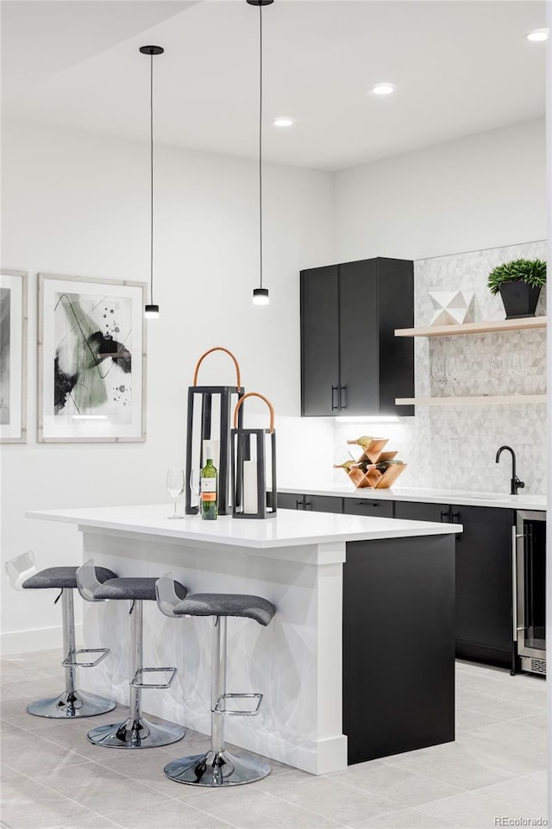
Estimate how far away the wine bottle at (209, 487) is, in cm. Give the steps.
Edge pixels: (208, 445), (208, 520)
Physical size ≈ 31.6 cm
Size in pixels = 520 - 445 = 75 px
Focal length ≈ 1000 px
Distance from the camera = focal length · physical size / size in pixels = 1000 · 31.6 / 75 = 421.3 cm
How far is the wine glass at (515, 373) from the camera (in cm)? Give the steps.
Edge pixels: (515, 354), (516, 391)
Physical size ≈ 21.7 cm
Size in pixels = √((516 - 515)² + (391 - 354)²) = 37 px
Distance from the camera = focal length · physical size / size in pixels = 1000 · 21.7 / 37 = 586.5 cm
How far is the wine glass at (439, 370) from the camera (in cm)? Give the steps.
Edge pixels: (438, 357), (440, 387)
Physical size ≈ 19.6 cm
Size in pixels = √((440 - 438)² + (387 - 357)²) = 30 px
Distance from the camera = focal length · physical size / size in pixels = 1000 · 19.6 / 30 = 653.3 cm
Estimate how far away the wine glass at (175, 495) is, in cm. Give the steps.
Edge pixels: (175, 468), (175, 519)
Physical size ≈ 22.1 cm
Size in pixels = 519 - 468 = 51 px
Distance from the camera = focal length · physical size / size in pixels = 1000 · 22.1 / 51 = 433.3 cm
